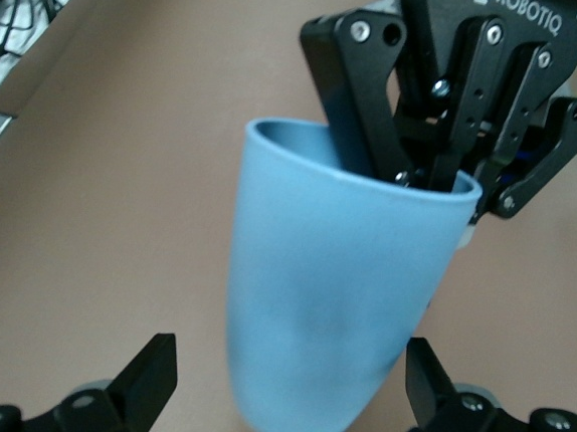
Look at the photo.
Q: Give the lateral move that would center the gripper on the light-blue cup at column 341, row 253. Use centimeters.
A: Right 1.8 centimeters.
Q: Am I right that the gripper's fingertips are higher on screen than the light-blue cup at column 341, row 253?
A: No.
